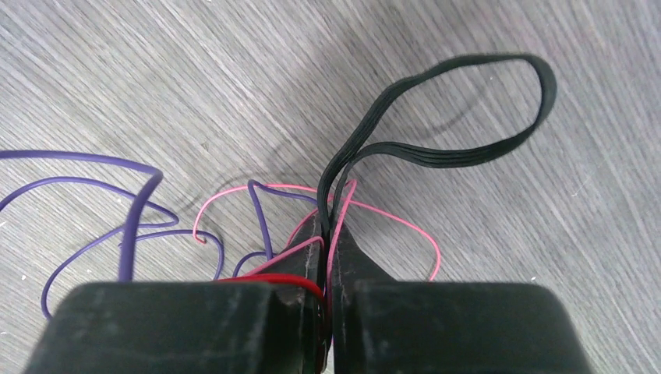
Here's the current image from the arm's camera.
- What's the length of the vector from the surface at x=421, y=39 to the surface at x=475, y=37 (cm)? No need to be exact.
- Straight-line distance, the surface at x=421, y=39 to the surface at x=475, y=37: 2 cm.
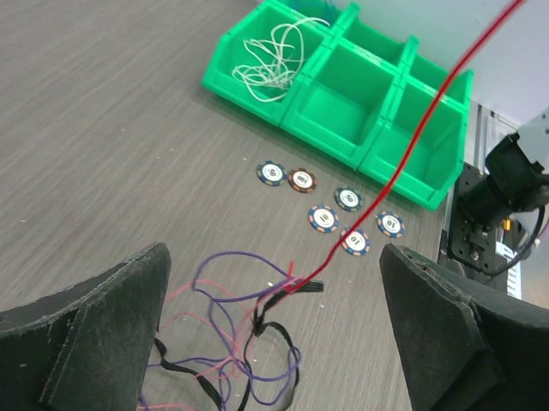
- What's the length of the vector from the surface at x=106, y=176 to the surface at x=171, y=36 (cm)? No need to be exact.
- Straight-line distance, the surface at x=106, y=176 to the surface at x=171, y=36: 29 cm.
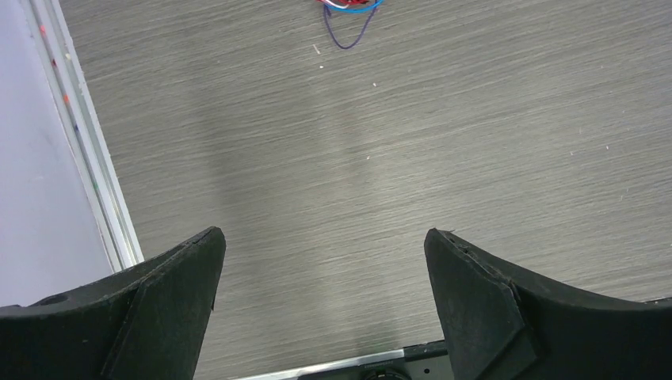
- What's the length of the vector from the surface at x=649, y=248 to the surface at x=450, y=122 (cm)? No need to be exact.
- Straight-line distance, the surface at x=649, y=248 to the surface at x=450, y=122: 25 cm.
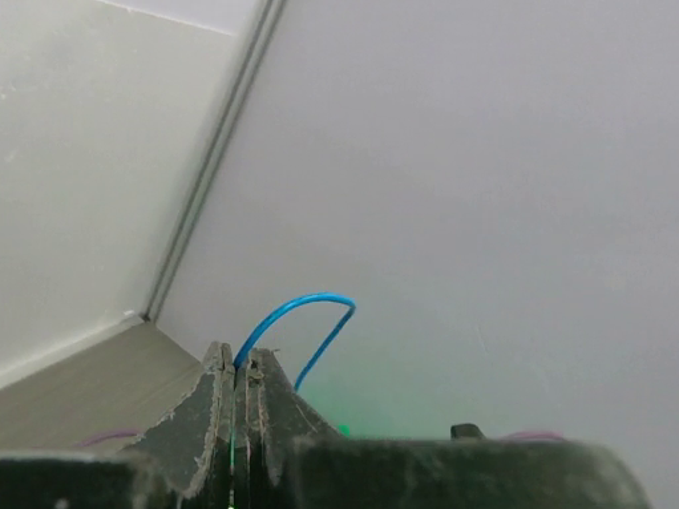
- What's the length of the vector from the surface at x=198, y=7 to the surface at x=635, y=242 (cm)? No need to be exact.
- Straight-line distance, the surface at x=198, y=7 to the surface at x=635, y=242: 69 cm.
